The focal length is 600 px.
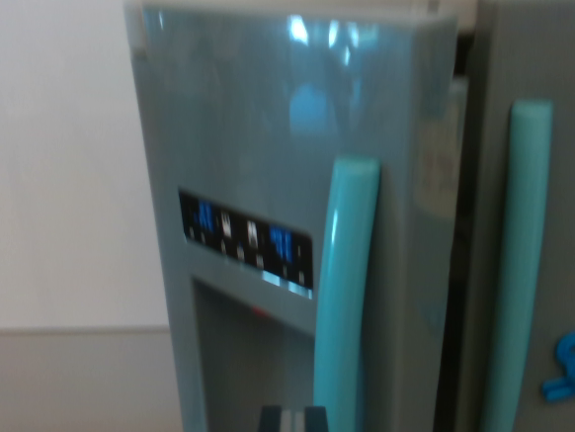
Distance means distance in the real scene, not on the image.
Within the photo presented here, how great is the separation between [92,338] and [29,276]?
95mm

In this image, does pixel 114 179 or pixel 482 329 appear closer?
pixel 482 329

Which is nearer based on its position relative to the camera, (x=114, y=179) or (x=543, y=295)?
(x=543, y=295)

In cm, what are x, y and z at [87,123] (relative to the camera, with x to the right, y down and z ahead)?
(-19.6, -9.1, 60.0)

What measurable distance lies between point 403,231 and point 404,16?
0.270 feet

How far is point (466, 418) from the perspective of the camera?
38.1 cm

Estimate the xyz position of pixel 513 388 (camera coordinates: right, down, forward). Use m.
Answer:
(0.128, 0.098, 0.343)

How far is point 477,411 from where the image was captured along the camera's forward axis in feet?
1.239

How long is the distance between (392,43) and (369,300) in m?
0.106

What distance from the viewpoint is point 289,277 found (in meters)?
0.291

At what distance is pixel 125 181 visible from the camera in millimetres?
621

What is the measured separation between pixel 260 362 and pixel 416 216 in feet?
0.569

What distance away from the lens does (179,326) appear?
15.08 inches

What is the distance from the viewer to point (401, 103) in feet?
0.740

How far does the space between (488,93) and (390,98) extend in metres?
0.106

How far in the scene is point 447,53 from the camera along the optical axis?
0.234 meters

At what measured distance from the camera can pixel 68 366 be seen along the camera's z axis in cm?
66.4

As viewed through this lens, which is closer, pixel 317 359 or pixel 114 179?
pixel 317 359

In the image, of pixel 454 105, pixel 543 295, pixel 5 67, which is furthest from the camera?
pixel 5 67

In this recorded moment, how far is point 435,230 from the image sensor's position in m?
0.262

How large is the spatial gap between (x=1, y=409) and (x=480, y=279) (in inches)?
22.67

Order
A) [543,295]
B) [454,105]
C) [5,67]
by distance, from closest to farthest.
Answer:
[454,105] → [543,295] → [5,67]

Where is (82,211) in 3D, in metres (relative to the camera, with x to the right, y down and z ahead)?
(-0.211, -0.005, 0.627)
